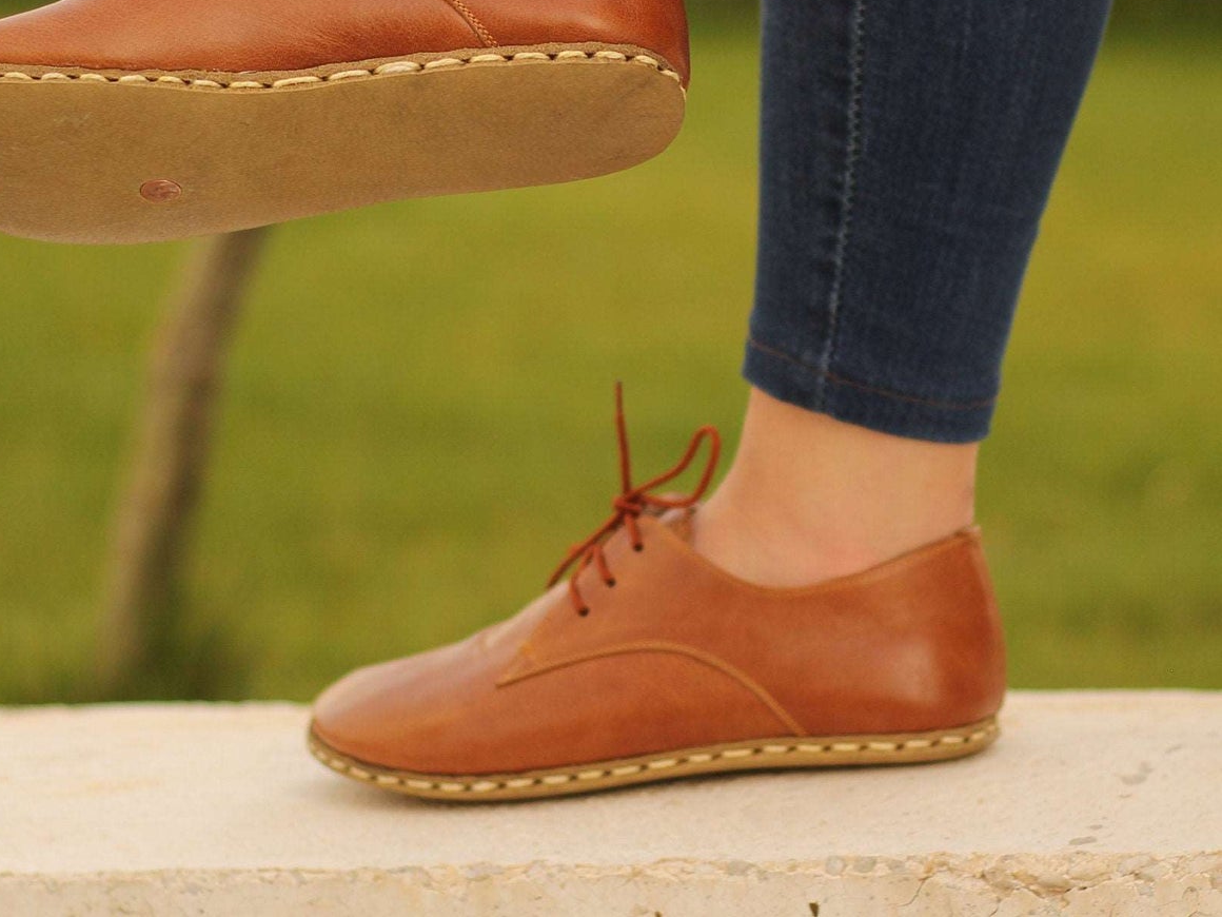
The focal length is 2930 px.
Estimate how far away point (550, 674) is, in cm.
95.6
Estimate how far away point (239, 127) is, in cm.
87.6
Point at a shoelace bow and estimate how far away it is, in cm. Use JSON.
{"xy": [634, 505], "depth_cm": 99.5}
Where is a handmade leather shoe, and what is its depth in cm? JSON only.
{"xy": [301, 65], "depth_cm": 88.0}
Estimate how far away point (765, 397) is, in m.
0.975
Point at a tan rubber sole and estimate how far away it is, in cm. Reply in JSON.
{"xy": [259, 136], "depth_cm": 87.9}
